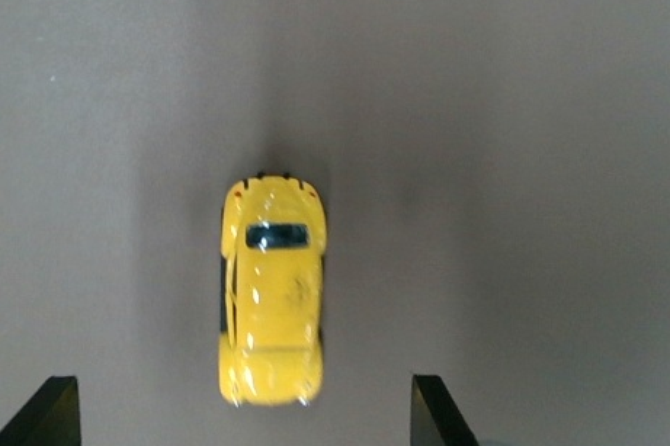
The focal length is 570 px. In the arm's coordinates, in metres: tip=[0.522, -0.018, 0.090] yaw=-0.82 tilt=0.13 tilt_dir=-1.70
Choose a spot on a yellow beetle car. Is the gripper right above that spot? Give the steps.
Yellow beetle car: pixel (272, 243)
Where the gripper would land: (243, 293)
Offset right in the picture ≈ 0.013 m
Offset up in the picture ≈ 0.020 m
Picture right, in the arm's axes = (cos(yaw), sin(yaw)) = (cos(-0.82), sin(-0.82)) = (0.682, -0.731)
Picture up, in the arm's axes = (-sin(yaw), cos(yaw)) = (0.731, 0.682)
Move = offset right · picture right + offset up · picture up = 0.013 · (0.682, -0.731) + 0.020 · (0.731, 0.682) = (0.023, 0.004) m
Goal = tip + move = (0.522, -0.018) + (0.023, 0.004) = (0.545, -0.014) m
Length of the move = √(0.023² + 0.004²) = 0.023 m
Lined up (within 0.02 m)? 0.023 ≥ 0.02, so no
